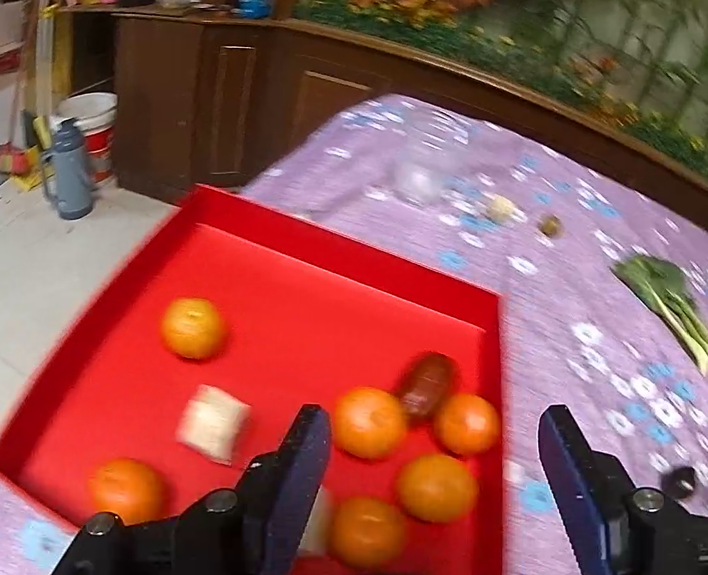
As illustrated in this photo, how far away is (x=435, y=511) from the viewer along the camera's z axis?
18.2cm

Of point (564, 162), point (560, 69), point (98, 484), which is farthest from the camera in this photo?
point (560, 69)

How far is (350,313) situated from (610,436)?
0.20 meters

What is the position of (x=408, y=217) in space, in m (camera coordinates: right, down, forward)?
(0.052, -0.067, 0.416)

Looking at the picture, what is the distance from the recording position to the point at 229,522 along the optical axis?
7.1cm

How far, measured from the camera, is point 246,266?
298 millimetres

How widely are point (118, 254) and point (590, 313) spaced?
4.774 ft

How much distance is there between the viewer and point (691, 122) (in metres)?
1.09

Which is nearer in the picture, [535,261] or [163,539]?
[163,539]

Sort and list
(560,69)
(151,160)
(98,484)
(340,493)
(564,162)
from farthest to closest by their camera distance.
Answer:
1. (151,160)
2. (560,69)
3. (564,162)
4. (340,493)
5. (98,484)

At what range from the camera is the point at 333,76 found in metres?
1.30

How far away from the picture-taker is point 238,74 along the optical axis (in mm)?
1327

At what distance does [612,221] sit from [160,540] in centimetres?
63.3

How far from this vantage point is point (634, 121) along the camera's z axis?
1.14 metres

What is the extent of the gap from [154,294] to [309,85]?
50.31 inches

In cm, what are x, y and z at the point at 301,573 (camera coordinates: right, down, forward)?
(-2.9, 12.6, 16.5)

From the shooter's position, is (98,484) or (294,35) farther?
(294,35)

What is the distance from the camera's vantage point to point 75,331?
19.1cm

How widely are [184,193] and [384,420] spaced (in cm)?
157.1

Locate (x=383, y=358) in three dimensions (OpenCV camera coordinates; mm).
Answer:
(18, 44, 272)

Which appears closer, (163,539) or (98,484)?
(163,539)

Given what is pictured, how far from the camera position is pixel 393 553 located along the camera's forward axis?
16.3 cm
